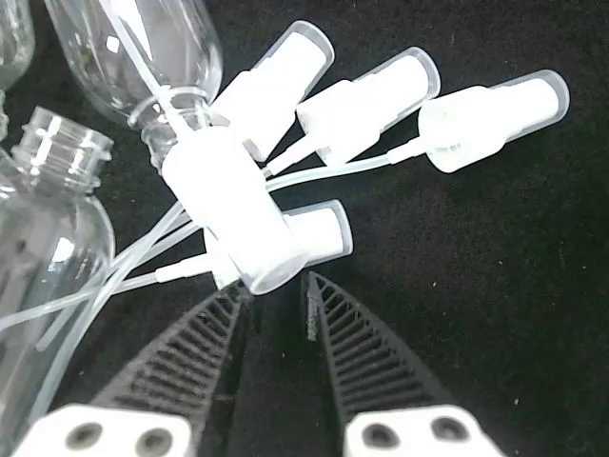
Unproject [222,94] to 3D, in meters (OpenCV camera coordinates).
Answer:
(-0.023, -0.038, 0.129)

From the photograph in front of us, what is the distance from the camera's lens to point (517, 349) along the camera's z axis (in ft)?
0.451

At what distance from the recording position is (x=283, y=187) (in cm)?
14.1

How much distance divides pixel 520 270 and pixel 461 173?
3.7cm

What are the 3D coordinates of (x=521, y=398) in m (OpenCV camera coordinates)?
(0.070, 0.055, 0.136)

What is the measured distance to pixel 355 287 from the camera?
13.9 centimetres

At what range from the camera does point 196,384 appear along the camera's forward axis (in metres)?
0.085

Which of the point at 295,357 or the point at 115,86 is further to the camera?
the point at 295,357

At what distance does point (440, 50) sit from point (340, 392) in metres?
0.119

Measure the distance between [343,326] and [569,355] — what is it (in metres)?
0.083

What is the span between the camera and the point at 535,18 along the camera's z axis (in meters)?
0.152

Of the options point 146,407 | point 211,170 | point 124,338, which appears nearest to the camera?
point 146,407

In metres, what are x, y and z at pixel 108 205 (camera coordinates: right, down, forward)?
(-0.060, -0.006, 0.138)

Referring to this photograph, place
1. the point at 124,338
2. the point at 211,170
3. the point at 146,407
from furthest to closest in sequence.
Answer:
the point at 124,338 > the point at 211,170 > the point at 146,407

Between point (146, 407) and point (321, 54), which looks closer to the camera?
point (146, 407)

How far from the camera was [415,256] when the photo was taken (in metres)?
0.140

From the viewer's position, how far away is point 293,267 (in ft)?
0.385

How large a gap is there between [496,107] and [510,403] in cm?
9.2

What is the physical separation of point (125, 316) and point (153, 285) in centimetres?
1.3

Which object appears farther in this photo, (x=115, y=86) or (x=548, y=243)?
(x=548, y=243)

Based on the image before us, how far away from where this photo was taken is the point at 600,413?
13.7cm

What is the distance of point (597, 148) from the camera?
147mm

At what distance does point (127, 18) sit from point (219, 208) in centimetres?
5.3
